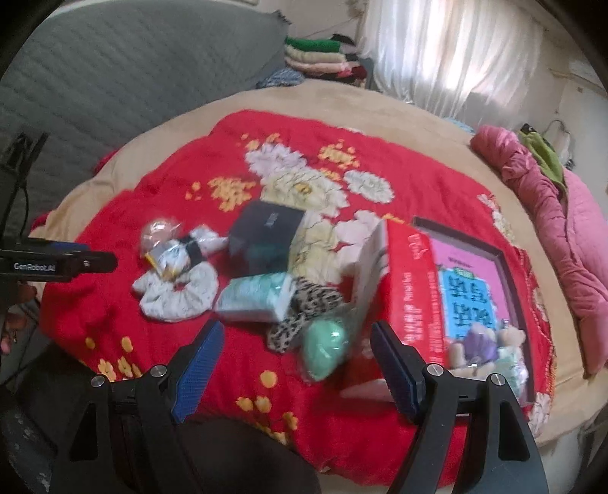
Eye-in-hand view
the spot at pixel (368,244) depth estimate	26.9 centimeters
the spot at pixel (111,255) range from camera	16.0 centimeters
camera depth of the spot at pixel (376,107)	100.6 centimeters
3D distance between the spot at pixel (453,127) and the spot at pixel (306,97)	104.1 centimeters
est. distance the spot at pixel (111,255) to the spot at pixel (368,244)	27.3 centimeters
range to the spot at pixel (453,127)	114.9 centimeters
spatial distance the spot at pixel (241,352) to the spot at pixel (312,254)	16.3 centimeters
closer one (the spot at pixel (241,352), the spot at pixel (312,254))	The spot at pixel (241,352)
